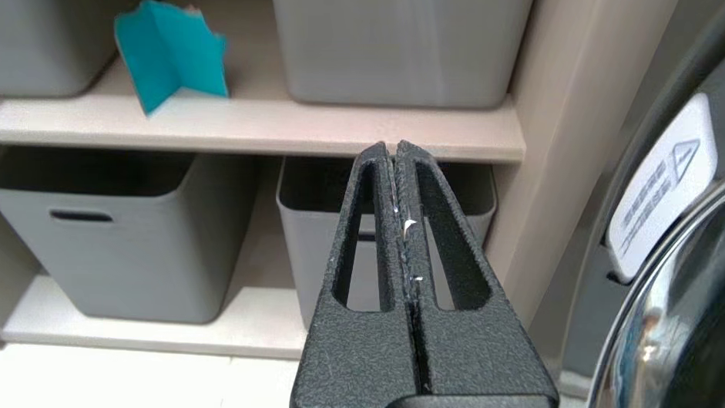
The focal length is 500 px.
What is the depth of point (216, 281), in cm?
75.9
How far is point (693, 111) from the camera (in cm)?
23.1
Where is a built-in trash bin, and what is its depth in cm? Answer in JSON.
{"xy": [129, 218], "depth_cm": 61.1}
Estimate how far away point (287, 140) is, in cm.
50.0
